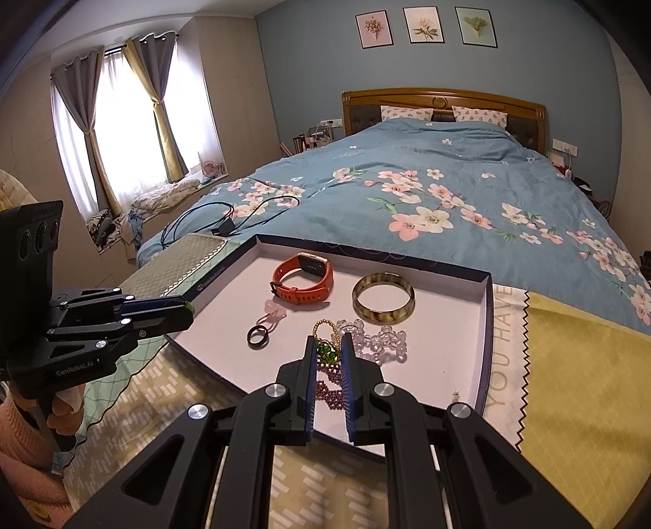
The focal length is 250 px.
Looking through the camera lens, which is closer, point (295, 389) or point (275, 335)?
point (295, 389)

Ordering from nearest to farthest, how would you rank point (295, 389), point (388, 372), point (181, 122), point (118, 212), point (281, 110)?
point (295, 389) < point (388, 372) < point (118, 212) < point (181, 122) < point (281, 110)

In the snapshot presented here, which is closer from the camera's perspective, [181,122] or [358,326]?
[358,326]

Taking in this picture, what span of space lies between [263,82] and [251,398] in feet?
10.327

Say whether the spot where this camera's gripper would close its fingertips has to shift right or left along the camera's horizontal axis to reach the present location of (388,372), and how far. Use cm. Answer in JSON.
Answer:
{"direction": "right", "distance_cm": 4.8}

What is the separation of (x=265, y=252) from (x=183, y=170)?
2.449 m

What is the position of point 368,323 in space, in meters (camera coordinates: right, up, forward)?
(0.038, -0.038, 0.224)

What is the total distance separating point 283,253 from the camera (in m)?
0.327

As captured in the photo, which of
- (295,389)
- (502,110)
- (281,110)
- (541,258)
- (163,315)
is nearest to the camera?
(295,389)

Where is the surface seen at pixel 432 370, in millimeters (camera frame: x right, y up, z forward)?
(83, -70, 177)

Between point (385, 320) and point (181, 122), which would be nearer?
point (385, 320)

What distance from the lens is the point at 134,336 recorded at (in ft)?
0.396

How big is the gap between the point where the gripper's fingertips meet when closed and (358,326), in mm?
97

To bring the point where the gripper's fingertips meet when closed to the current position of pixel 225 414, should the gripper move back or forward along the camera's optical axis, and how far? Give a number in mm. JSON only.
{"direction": "back", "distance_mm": 56}

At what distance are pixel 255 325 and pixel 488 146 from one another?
5.418 feet

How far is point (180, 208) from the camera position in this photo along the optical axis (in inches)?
73.68

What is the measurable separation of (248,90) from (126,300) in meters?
2.875

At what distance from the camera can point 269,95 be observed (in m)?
2.246

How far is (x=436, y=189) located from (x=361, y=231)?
355 mm

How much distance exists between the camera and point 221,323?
25.4 centimetres

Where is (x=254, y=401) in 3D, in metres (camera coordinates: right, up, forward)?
(-0.024, -0.039, 0.073)

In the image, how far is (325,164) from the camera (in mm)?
1038

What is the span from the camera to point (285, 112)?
7.678 feet

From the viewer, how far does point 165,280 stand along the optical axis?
34.5 cm

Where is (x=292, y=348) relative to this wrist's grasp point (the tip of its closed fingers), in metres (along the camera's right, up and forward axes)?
(-0.032, -0.023, 0.087)

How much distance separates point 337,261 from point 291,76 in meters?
2.798

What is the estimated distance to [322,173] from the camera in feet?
3.093
